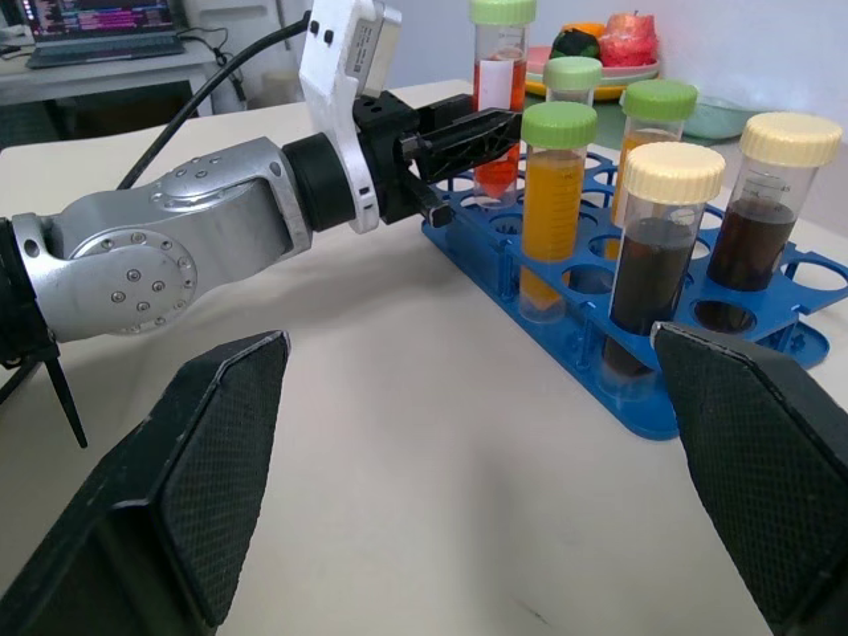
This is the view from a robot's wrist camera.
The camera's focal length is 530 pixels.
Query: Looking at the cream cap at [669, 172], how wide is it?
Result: 3.3 centimeters.
